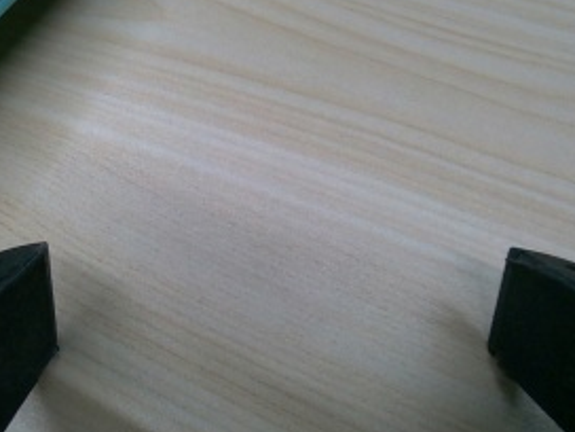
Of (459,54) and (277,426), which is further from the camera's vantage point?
(459,54)

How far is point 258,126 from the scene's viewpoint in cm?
12.4

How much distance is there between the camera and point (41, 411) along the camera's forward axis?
8.3cm

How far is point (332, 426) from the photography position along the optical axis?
90 millimetres

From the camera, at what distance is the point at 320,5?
0.495ft

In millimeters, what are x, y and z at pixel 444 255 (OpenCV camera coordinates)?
(36, 9, 111)

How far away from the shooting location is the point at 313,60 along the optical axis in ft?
0.455

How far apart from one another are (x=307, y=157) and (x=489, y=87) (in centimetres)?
5.9

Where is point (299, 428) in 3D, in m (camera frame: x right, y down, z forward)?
(0.002, 0.041, 0.088)

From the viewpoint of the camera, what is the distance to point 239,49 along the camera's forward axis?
0.138 metres

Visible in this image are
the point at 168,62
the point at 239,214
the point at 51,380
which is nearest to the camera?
the point at 51,380

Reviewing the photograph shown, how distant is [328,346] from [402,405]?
1.8cm

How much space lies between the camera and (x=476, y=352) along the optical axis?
0.330ft

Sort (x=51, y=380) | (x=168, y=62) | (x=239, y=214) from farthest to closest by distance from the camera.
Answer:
(x=168, y=62) → (x=239, y=214) → (x=51, y=380)

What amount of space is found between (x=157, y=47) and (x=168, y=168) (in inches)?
1.75

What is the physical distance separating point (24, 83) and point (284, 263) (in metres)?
0.090

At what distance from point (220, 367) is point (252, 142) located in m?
0.058

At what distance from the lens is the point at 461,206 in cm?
11.8

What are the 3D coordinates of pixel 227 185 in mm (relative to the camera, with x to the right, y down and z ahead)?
(-15, -8, 114)

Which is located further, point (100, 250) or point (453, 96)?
point (453, 96)

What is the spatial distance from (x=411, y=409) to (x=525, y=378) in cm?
2.1

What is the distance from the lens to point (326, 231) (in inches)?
4.35

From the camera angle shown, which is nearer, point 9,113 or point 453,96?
point 9,113
